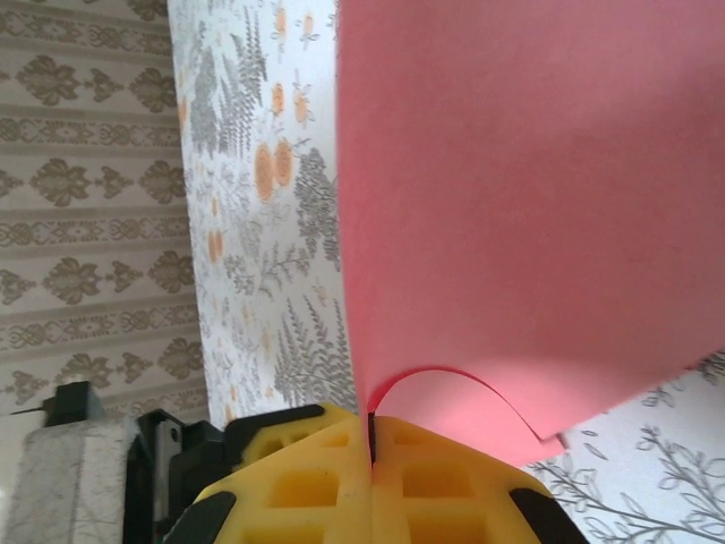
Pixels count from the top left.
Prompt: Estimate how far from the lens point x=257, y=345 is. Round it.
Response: ~37 centimetres

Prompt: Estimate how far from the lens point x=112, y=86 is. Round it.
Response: ~65 centimetres

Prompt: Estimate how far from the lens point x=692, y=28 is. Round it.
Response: ~8 centimetres

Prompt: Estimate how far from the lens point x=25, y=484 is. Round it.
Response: ~10 centimetres

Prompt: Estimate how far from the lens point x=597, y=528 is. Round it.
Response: ~11 centimetres

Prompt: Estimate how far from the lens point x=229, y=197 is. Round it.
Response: ~41 centimetres

